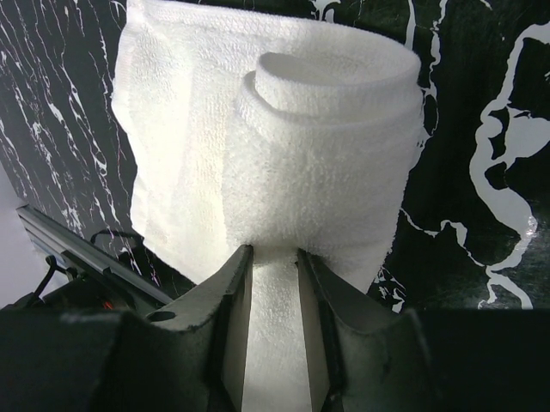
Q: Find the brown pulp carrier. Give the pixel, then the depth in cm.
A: Brown pulp carrier not visible.
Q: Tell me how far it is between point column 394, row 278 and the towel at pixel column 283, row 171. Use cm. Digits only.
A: 8.9
